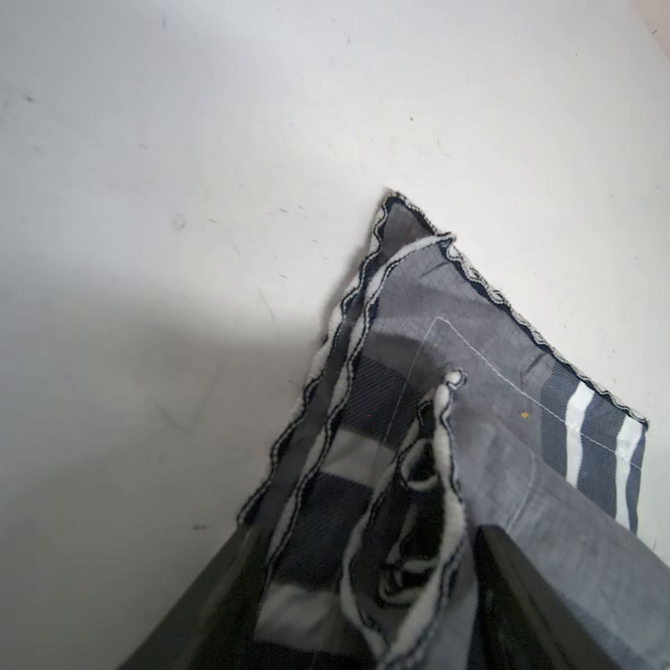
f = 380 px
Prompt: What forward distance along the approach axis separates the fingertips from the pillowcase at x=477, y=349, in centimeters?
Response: The pillowcase at x=477, y=349: 7.1 cm.

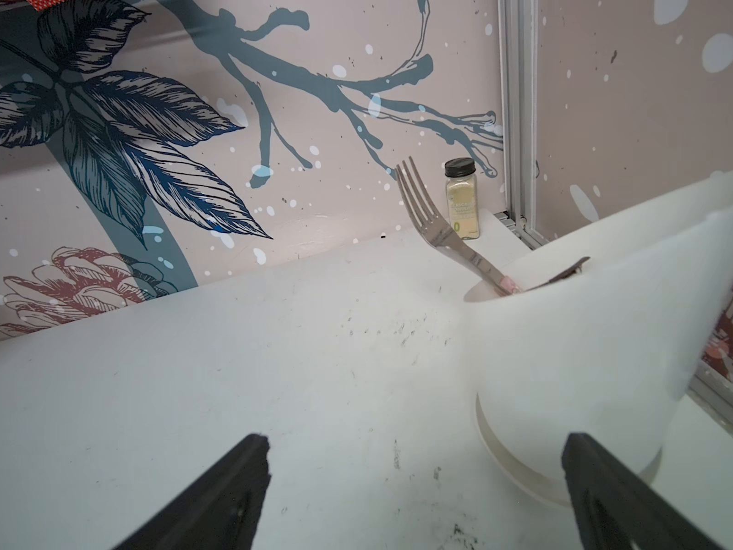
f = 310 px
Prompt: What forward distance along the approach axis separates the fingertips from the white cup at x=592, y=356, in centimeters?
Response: The white cup at x=592, y=356: 3.6 cm.

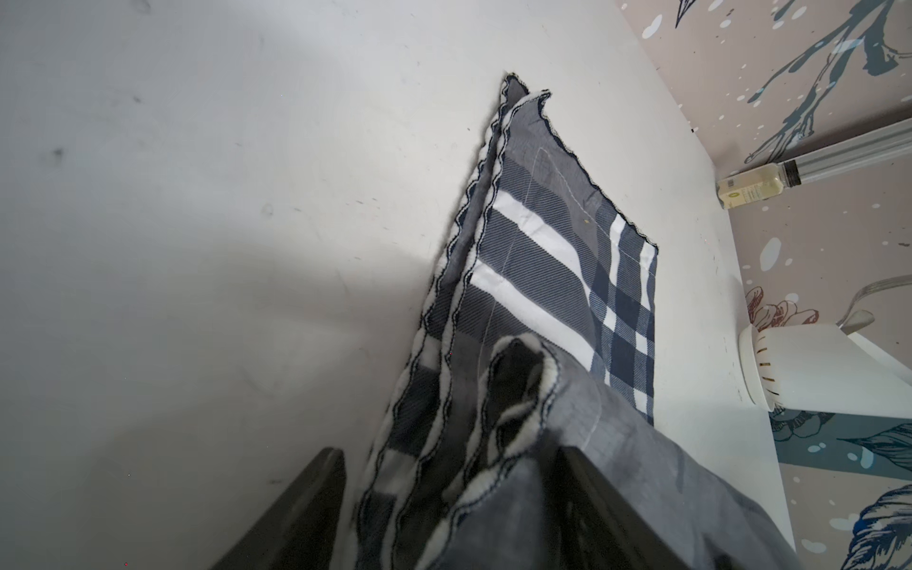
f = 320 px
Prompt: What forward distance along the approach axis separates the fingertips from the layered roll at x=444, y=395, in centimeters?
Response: The layered roll at x=444, y=395: 2.8 cm.

